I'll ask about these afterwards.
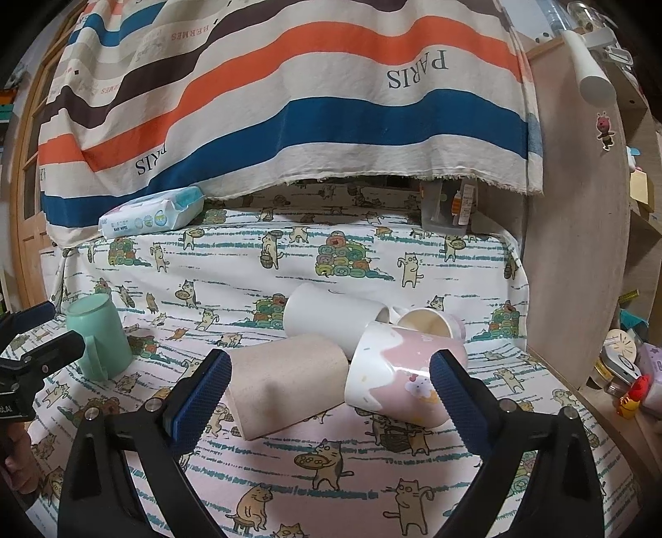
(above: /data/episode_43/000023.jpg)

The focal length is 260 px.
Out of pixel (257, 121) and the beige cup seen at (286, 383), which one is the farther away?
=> Pixel (257, 121).
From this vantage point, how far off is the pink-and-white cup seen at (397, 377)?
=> Approximately 17.8cm.
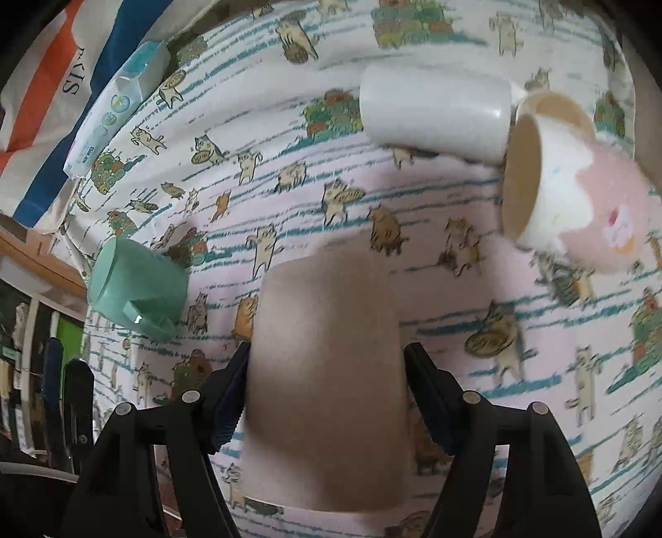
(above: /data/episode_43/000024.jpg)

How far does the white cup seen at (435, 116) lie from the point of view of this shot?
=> Approximately 14.3cm.
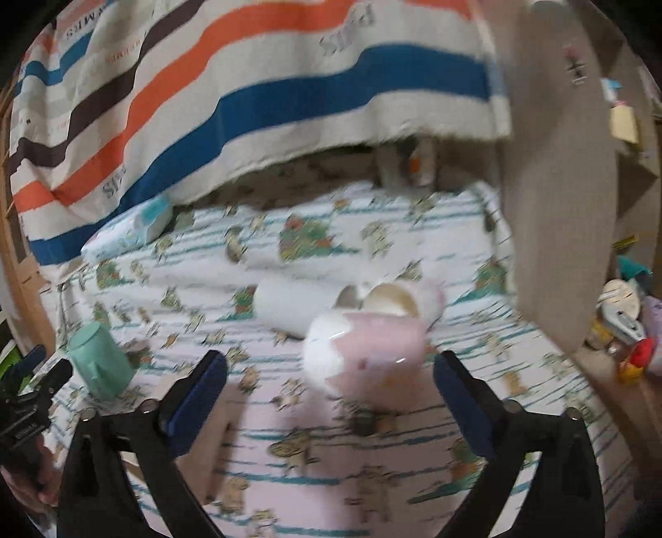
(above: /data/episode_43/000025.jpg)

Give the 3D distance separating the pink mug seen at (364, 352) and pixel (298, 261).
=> Approximately 20.0cm.
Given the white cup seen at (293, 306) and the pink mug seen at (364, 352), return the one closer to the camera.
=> The pink mug.
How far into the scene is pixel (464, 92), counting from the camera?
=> Approximately 21.0cm.
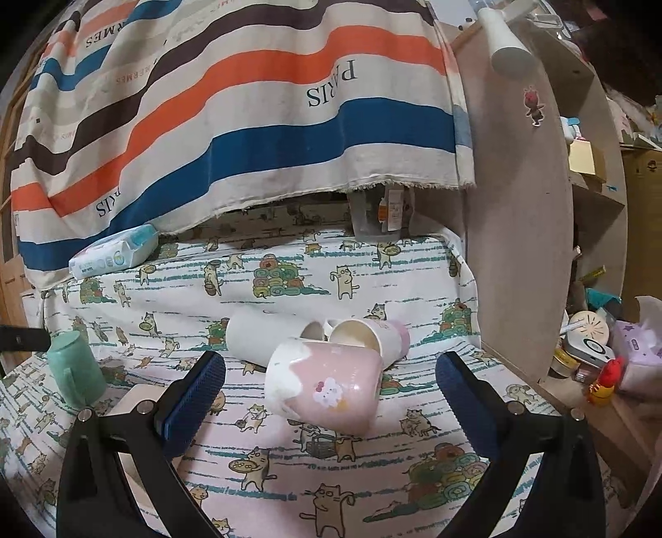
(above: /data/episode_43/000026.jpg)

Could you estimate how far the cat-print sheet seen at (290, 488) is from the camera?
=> Approximately 14.8cm.
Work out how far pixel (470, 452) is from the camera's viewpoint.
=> Approximately 16.1cm.
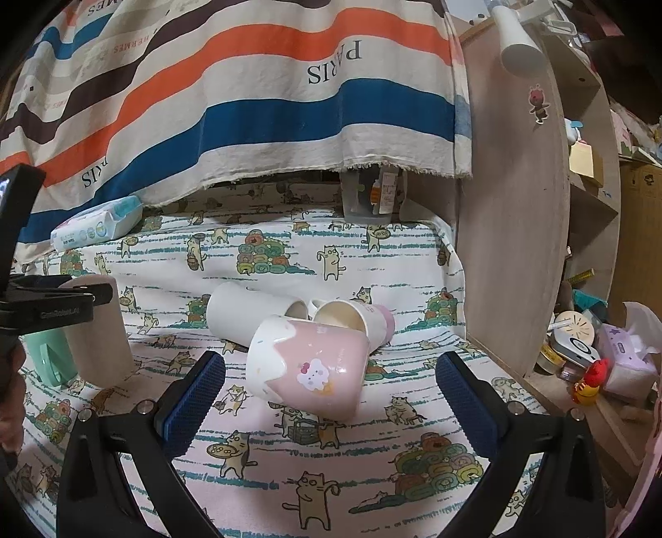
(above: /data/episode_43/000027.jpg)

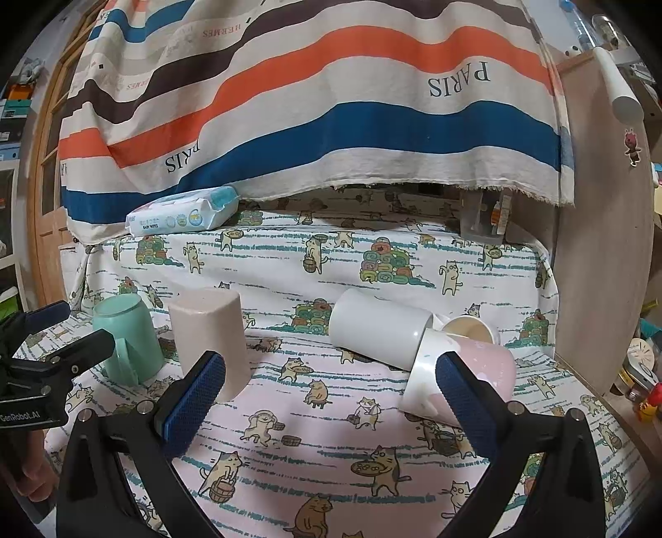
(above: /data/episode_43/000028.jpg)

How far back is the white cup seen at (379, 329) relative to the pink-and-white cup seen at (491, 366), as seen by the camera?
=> Approximately 11.4cm.
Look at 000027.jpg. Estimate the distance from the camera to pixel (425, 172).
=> Approximately 28.9cm.
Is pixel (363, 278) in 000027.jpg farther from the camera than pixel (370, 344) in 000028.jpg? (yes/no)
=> Yes.
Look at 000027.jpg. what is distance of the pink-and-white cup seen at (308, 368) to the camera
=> Approximately 18.3cm.
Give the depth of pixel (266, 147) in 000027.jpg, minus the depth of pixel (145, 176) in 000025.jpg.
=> -5.6cm.
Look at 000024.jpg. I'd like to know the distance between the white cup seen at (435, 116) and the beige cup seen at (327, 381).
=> Approximately 17.9cm.
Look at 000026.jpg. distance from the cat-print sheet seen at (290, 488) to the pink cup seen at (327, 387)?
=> Approximately 9.4cm.
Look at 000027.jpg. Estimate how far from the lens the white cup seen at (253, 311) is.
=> Approximately 28.4cm.
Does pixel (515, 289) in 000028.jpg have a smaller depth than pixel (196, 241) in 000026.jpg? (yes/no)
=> Yes.
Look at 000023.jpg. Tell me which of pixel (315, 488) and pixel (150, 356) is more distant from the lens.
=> Pixel (150, 356).
